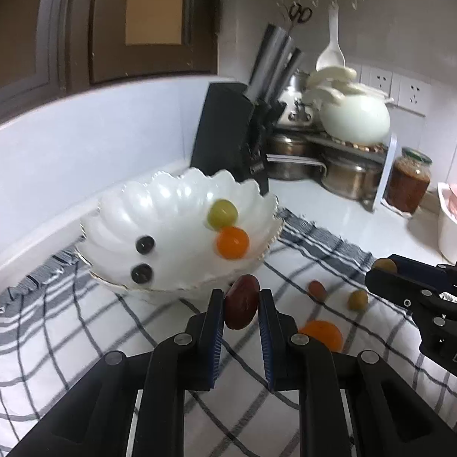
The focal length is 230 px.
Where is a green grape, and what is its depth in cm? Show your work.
Pixel: (223, 215)
Edges: (211, 226), (233, 204)
Size in the image = √((233 - 211)² + (226 - 204)²) = 31 px
Real size ≈ 4.7 cm
Depth = focal length × real size / size in the image = 230 × 4.7 / 31 = 34.9 cm
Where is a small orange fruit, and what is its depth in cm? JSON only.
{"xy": [325, 331], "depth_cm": 19.7}
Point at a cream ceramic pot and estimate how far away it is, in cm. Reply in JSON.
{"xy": [354, 113], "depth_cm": 35.1}
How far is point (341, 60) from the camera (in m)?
0.366
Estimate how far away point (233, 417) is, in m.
0.160
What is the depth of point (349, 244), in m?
0.347
